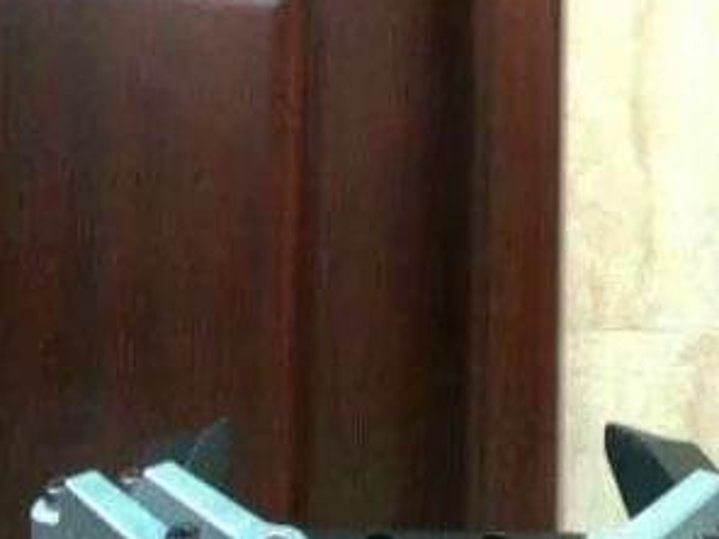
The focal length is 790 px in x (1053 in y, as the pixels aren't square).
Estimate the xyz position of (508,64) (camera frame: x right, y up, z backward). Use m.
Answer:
(0.126, 0.129, -0.648)

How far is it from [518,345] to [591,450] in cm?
10.1

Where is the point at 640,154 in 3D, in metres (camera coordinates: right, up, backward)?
(0.249, 0.077, -0.687)

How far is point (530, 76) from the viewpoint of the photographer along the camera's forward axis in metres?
0.648

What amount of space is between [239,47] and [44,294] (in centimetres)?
23.3

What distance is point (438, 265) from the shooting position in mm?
729

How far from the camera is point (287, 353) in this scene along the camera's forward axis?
729 mm

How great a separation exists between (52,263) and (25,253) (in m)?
0.022

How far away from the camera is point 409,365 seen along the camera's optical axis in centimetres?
75.0

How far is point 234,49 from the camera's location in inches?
28.08

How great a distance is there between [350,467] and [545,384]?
0.639ft

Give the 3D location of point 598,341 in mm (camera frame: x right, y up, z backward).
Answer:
(207, -45, -681)

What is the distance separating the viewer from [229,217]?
71.7 cm

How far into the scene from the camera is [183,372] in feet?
2.336

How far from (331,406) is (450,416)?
11.1cm

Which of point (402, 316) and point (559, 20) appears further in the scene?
point (402, 316)

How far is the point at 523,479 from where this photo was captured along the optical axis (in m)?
0.650

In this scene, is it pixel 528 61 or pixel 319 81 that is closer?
pixel 528 61

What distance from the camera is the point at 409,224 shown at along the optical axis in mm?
748

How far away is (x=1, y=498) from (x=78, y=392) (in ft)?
0.291

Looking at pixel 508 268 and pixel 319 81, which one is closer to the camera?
pixel 508 268
